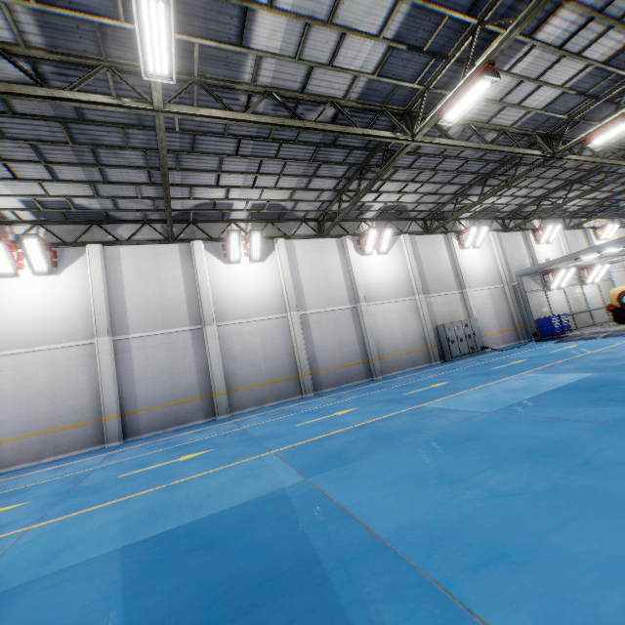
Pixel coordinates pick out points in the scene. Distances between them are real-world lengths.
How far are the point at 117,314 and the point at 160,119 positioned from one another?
829cm

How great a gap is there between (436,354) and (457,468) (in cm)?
1497

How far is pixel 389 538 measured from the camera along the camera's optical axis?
2893 mm

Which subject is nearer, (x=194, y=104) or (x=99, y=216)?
(x=194, y=104)

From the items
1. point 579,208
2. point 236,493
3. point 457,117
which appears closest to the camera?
point 236,493

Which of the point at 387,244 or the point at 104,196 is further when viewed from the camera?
the point at 387,244

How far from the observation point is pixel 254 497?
4426mm

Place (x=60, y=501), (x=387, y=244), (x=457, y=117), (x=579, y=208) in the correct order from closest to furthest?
1. (x=60, y=501)
2. (x=457, y=117)
3. (x=387, y=244)
4. (x=579, y=208)

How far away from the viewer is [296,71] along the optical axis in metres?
8.26

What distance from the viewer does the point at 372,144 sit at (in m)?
11.9

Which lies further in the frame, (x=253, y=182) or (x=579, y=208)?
(x=579, y=208)

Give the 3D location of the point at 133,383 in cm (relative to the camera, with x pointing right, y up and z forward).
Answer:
(-715, -283, 1248)

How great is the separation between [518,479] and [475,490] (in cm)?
53

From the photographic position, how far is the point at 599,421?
4.69 meters

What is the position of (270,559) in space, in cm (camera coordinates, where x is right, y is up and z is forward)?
(-39, -232, 294)

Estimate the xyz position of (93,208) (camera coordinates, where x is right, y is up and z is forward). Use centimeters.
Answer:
(-868, 412, 1238)

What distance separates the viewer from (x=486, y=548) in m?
2.52

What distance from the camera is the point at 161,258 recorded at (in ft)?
45.4

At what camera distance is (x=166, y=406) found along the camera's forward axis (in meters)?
12.7

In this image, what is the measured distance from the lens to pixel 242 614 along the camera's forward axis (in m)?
2.33

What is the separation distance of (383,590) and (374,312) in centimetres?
1551

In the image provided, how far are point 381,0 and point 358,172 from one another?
6.39 metres

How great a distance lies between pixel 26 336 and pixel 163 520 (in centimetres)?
1139
